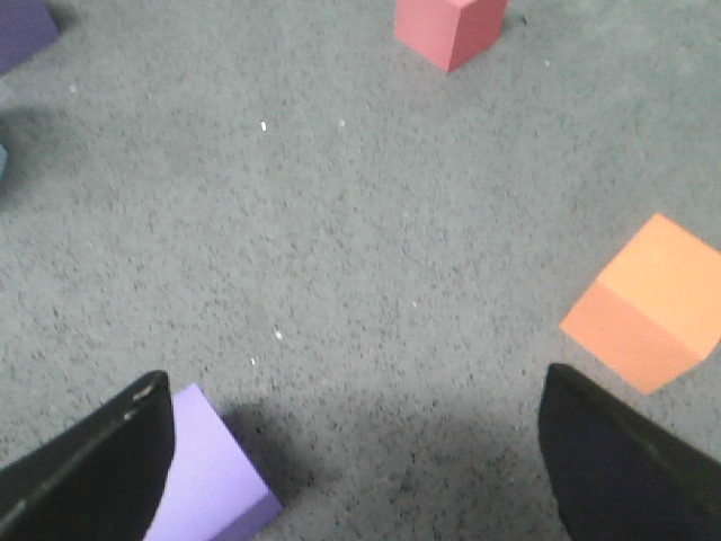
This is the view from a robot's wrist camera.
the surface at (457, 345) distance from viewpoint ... 32.6 centimeters
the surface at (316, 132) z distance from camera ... 40.8 centimeters
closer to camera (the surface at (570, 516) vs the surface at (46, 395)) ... the surface at (570, 516)
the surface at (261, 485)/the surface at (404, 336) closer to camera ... the surface at (261, 485)
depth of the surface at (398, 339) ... 32.7 centimeters
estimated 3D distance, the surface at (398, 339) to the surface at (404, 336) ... 0.5 centimeters
